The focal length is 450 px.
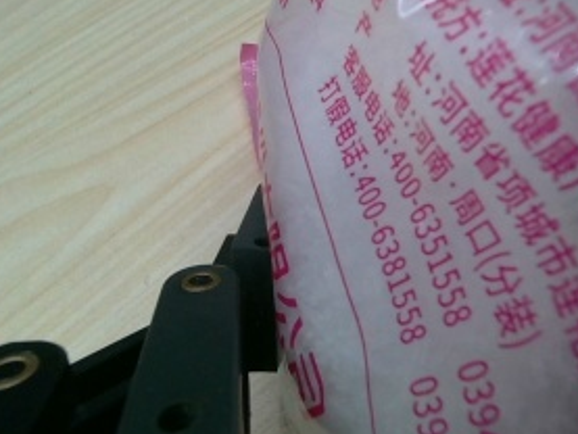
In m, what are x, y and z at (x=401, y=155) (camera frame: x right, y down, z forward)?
(0.017, -0.009, 0.067)

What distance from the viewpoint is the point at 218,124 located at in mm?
155

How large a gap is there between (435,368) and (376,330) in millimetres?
10

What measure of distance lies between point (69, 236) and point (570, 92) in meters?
0.138

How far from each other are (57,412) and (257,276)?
3.7 centimetres

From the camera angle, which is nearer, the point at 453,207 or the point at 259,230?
the point at 453,207

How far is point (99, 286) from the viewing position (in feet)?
0.438

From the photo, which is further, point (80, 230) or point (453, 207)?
point (80, 230)

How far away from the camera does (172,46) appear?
0.181 m

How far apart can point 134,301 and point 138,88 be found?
83 millimetres

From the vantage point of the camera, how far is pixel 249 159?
14.5 centimetres

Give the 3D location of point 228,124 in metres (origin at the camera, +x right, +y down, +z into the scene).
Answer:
(-0.020, -0.031, 0.154)

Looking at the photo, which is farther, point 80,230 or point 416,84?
point 80,230

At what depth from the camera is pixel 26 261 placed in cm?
14.3

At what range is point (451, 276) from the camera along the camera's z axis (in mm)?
59

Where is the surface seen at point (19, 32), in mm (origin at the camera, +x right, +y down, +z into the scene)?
(-113, -78, 206)

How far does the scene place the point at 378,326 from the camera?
6.5 cm

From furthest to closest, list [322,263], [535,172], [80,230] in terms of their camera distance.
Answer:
[80,230] → [322,263] → [535,172]

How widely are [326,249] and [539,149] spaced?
0.116 feet

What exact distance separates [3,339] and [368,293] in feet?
0.365

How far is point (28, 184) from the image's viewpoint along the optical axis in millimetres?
159

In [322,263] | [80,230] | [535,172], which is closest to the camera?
[535,172]

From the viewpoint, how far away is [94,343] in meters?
0.125
